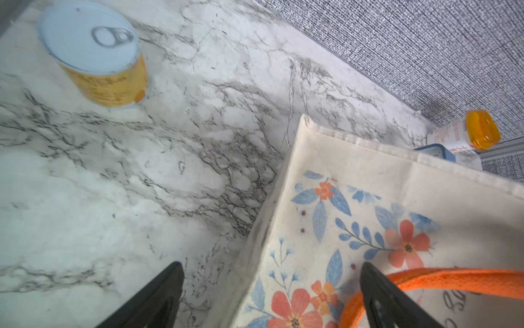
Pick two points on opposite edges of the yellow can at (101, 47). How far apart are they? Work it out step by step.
Actual span ~ 7.5 cm
Endpoints: (68, 75), (130, 24)
Span in pixels = sqrt((130 - 68)**2 + (75 - 24)**2) = 80 px
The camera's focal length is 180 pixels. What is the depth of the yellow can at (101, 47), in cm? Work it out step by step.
Depth = focal length * actual span / span in pixels = 180 * 7.5 / 80 = 16.9 cm
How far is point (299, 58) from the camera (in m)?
0.367
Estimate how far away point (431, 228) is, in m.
0.177
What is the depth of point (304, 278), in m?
0.195
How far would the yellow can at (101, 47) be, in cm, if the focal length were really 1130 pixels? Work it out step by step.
Depth = focal length * actual span / span in pixels = 1130 * 7.5 / 80 = 105.9 cm
